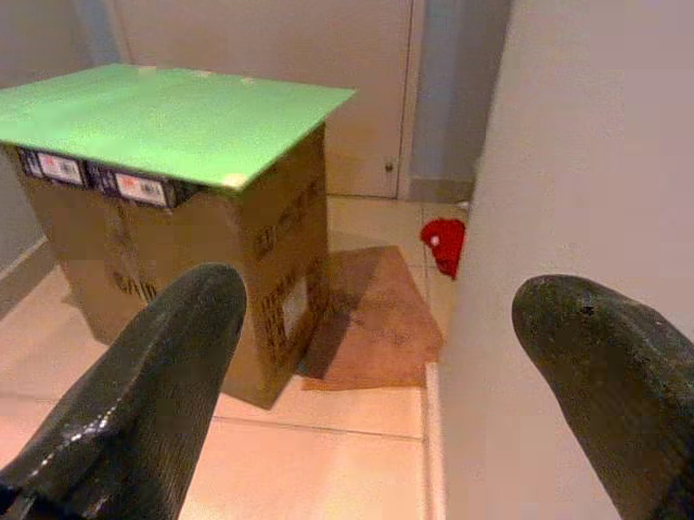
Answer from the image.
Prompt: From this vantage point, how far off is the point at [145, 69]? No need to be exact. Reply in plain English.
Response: The point at [145, 69] sits about 95 cm away.

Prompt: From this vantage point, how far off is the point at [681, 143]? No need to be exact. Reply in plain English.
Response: The point at [681, 143] sits about 20 cm away.

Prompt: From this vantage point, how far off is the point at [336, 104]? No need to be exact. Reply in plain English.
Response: The point at [336, 104] sits about 78 cm away.

